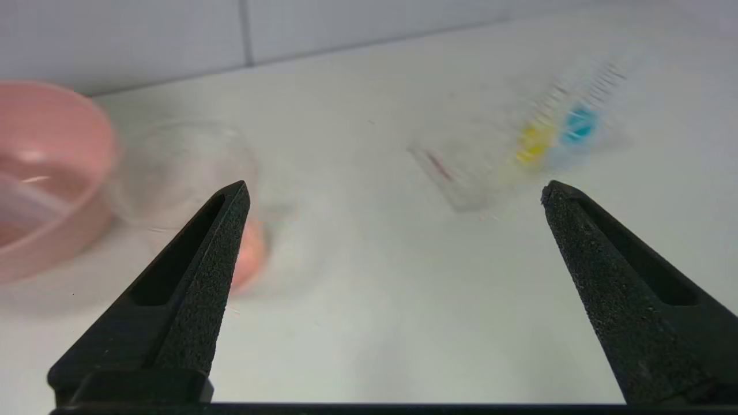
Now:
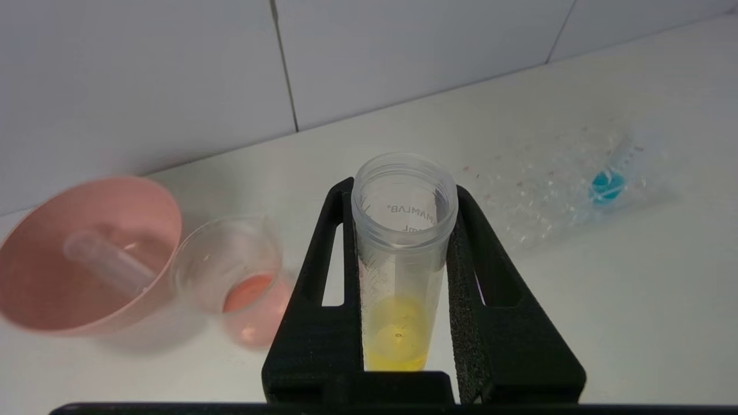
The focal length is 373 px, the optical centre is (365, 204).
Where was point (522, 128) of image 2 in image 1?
[483, 72]
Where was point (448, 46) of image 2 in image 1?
out of view
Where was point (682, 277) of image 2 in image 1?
[641, 206]
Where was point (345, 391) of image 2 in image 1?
on the gripper
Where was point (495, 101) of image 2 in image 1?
[455, 47]
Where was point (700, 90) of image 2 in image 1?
[631, 50]
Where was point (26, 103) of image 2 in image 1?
out of view
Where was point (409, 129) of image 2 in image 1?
[371, 68]
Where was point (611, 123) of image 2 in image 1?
[563, 72]
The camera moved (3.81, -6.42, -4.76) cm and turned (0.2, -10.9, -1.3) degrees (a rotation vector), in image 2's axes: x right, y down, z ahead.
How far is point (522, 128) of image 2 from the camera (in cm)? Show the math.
In image 1: (483, 72)
Lens distortion: small
Without the rotation = (483, 72) rotated by (-0.2, 10.9, 1.3) degrees = (570, 66)
Parallax in y = 66 - 128 = -62 px
Pixels from centre = 66 - 204 = -138 px
Depth = (focal length * move down - pixels from centre * move ahead) / parallax = (373 * (-6.42) - (-138) * (-4.76)) / (-62) = (-2394.66 - 656.88) / (-62) = -3051.54 / (-62) = 49.2 cm
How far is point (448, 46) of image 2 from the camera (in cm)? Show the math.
In image 1: out of view, so can't triangulate
Estimated depth ≈ 48.0 cm
